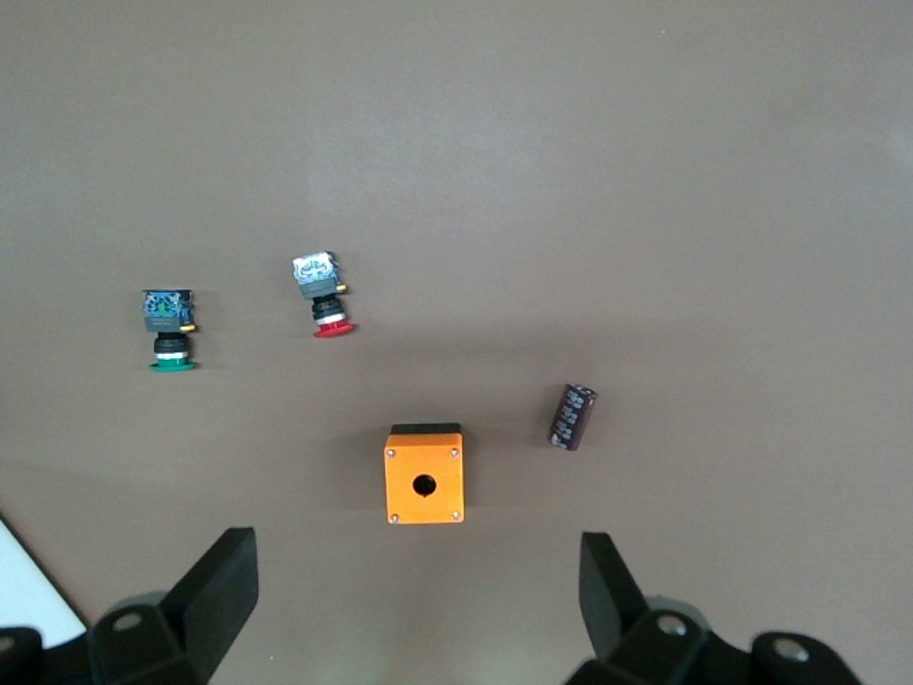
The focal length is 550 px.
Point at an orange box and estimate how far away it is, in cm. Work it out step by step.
Pixel: (422, 453)
Edges: (423, 423), (425, 522)
Size in pixels = √((425 − 423)² + (522 − 423)²) = 99 px
Actual size ≈ 9.5 cm
Depth = focal length × actual size ÷ size in pixels = 550 × 9.5 ÷ 99 = 52.8 cm
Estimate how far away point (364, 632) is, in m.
0.618
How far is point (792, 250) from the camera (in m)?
0.540
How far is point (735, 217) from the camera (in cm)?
53.3
